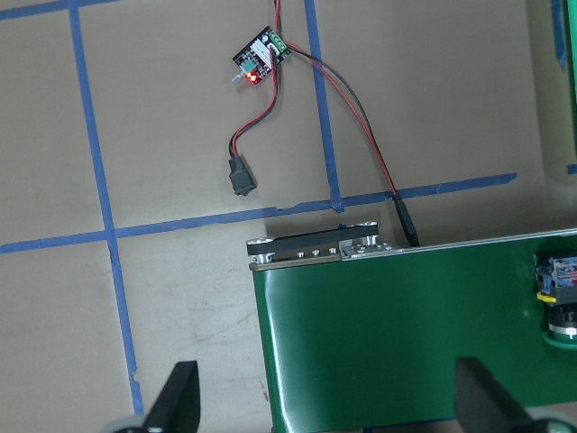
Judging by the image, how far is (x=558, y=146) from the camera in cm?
42.4

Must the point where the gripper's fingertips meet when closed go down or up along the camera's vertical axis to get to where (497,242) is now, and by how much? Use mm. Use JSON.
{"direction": "up", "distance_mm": 37}

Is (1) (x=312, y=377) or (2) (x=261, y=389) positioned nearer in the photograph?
(1) (x=312, y=377)

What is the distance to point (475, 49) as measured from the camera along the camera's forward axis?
1.376 ft

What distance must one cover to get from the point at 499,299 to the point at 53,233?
1.449ft

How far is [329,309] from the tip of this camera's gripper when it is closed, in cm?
20.6

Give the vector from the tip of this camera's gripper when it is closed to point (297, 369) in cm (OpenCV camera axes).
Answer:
(-0.6, 7.6, 20.8)

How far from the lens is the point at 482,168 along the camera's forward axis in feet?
1.400

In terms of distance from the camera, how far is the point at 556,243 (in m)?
0.359

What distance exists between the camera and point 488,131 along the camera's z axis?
1.392ft

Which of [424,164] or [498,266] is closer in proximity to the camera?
[498,266]

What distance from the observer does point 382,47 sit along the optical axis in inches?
16.58

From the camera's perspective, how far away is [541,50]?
0.418 metres

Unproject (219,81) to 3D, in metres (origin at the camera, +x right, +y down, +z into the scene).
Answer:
(-0.073, -0.139, 0.427)

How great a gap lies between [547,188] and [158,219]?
402 millimetres

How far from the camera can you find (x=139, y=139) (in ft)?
1.417

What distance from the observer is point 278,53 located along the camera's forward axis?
16.30 inches

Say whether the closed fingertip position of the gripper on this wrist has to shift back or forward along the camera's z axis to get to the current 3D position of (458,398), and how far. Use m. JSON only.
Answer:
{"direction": "back", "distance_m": 0.019}

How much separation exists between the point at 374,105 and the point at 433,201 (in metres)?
0.116

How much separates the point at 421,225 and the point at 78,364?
1.289ft

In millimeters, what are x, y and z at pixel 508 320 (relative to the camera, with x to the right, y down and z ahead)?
(189, 89, 364)

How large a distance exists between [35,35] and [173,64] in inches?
5.74

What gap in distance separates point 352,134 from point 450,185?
0.112 metres

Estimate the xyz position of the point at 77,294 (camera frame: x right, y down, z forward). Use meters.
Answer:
(-0.226, 0.081, 0.443)
